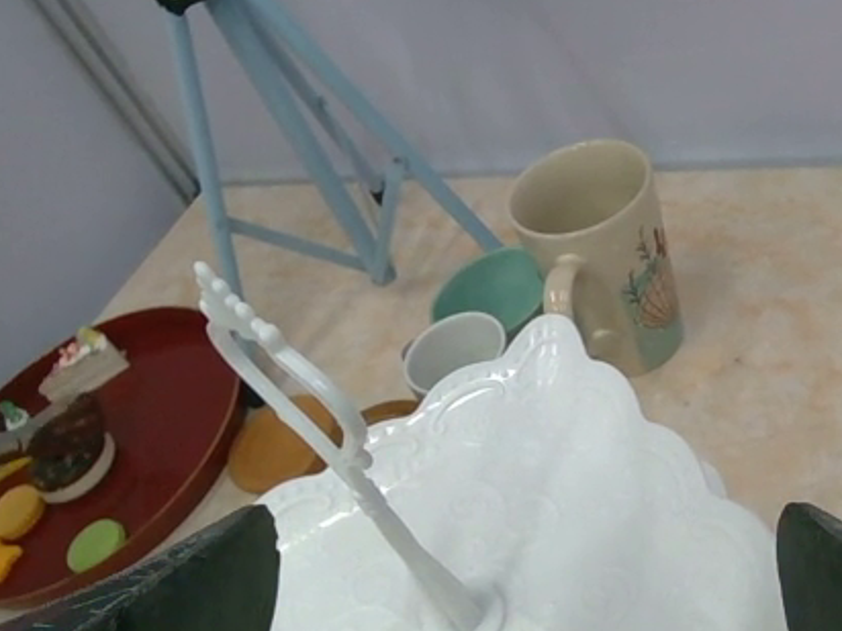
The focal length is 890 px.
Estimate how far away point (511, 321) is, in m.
0.629
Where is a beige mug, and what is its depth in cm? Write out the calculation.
Pixel: (583, 199)
Opposite edges: (543, 271), (665, 247)
Span in the image = √((665 − 543)² + (271 − 247)²) = 124 px
Physical span ≈ 8.0 cm
Distance from the camera = focal length × physical span ÷ span in the image = 890 × 8.0 ÷ 124 = 57.4 cm
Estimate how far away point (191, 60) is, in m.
0.561
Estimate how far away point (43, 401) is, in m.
0.812
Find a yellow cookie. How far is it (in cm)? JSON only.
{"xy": [17, 511], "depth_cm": 70.3}
